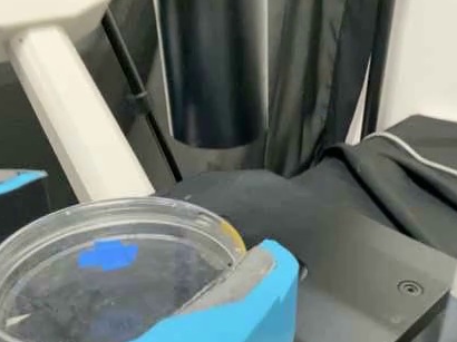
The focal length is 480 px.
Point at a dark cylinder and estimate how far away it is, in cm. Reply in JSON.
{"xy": [212, 12], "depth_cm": 18.1}
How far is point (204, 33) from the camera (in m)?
0.185
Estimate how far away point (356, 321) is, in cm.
22.8
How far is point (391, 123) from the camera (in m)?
1.059
